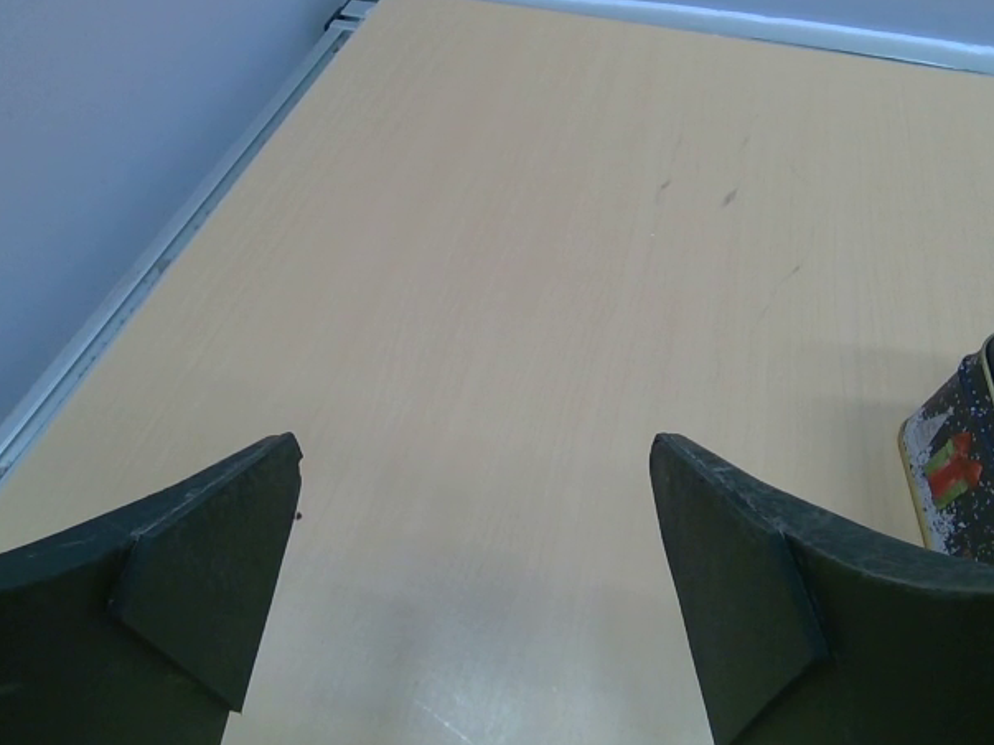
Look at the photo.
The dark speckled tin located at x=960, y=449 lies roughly 17.2 cm from the fingertips.
